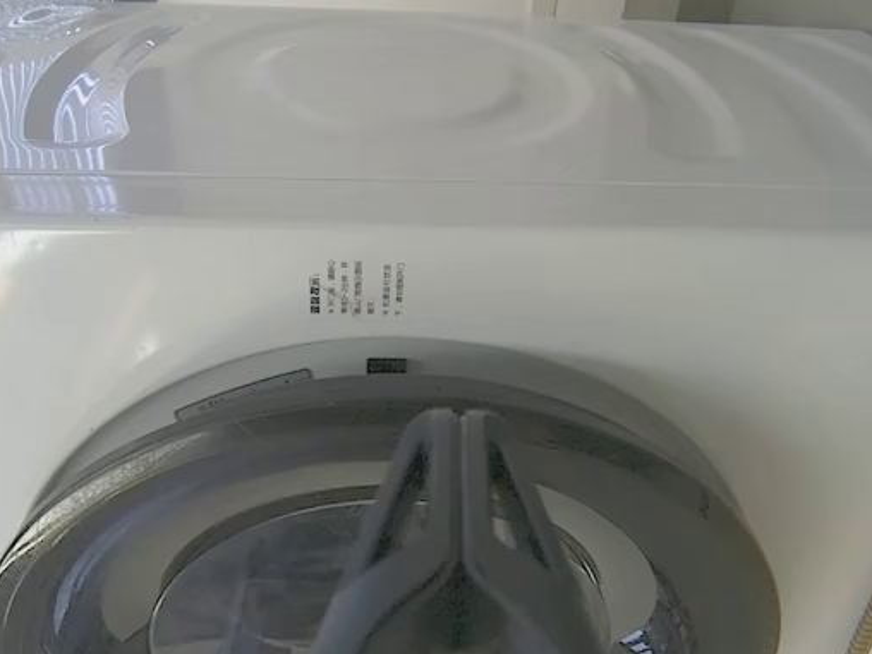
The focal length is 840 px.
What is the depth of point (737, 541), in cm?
42.7
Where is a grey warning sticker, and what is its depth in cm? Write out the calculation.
Position in the image: (354, 289)
Edge pixels: (308, 287), (405, 287)
Size in pixels = 405 − 308 = 97 px
Real size ≈ 4.4 cm
Depth = focal length × real size ÷ size in pixels = 840 × 4.4 ÷ 97 = 38.1 cm
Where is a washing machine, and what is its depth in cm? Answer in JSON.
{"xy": [86, 272], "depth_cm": 37.8}
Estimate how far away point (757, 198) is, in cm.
41.8
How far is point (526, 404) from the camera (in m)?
0.391
